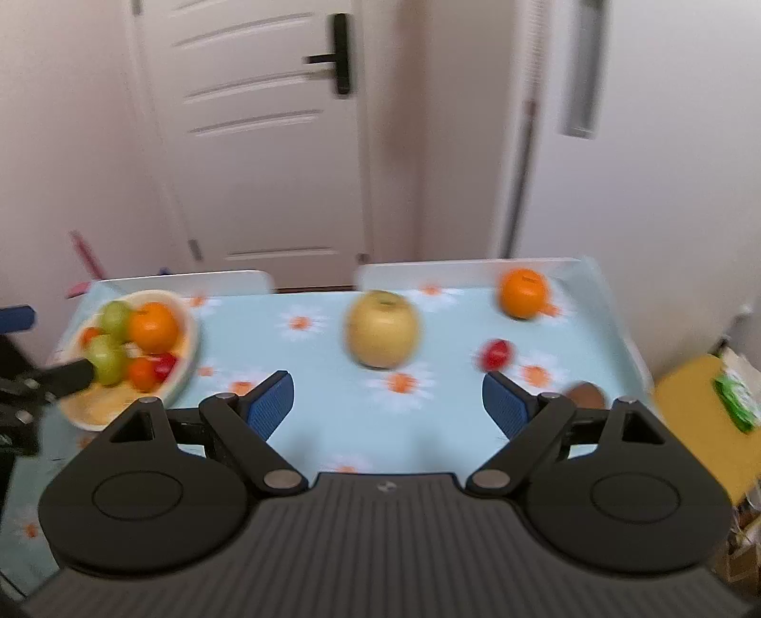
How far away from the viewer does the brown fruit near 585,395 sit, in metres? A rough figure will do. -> 0.26 metres
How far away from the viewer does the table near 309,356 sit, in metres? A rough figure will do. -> 0.35 metres
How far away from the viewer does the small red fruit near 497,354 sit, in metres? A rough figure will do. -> 0.32 metres
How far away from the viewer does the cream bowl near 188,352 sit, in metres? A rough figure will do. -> 0.31 metres
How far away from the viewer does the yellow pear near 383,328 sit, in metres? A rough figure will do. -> 0.31 metres
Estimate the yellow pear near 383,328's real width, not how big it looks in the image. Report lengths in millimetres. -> 72 millimetres
